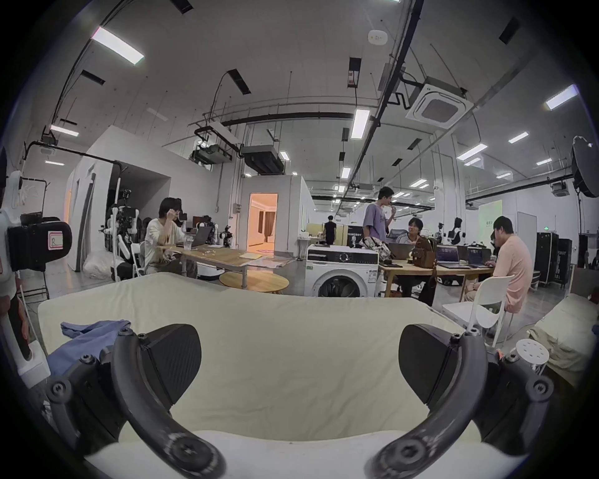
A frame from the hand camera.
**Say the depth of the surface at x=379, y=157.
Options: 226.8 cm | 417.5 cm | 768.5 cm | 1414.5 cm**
768.5 cm

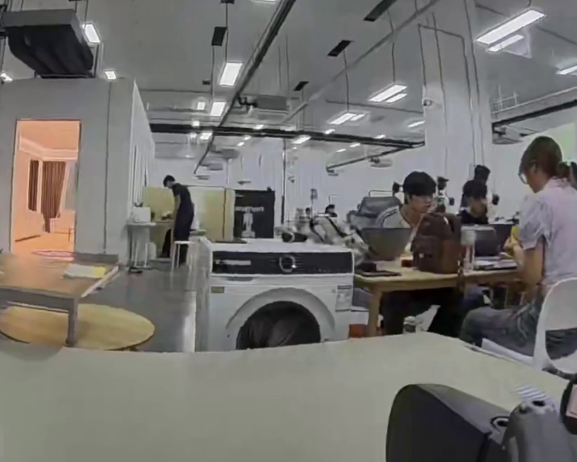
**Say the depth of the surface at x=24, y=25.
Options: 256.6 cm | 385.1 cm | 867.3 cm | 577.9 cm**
385.1 cm

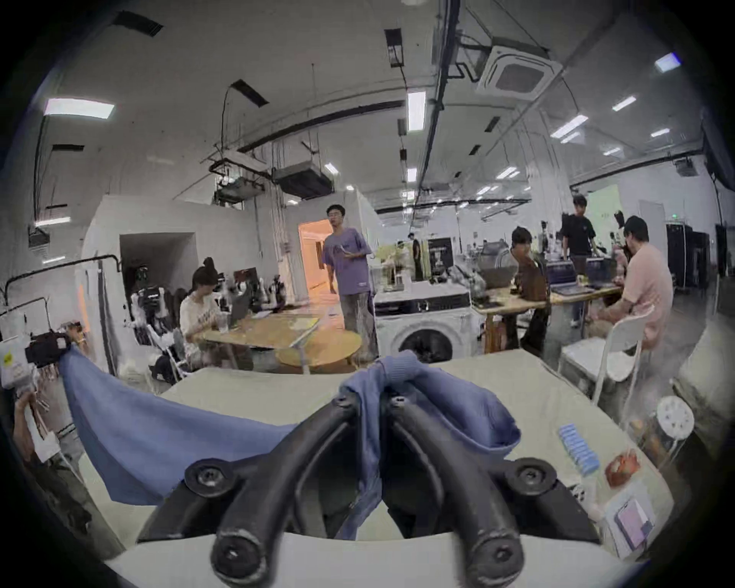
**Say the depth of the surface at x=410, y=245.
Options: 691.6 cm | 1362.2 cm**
691.6 cm

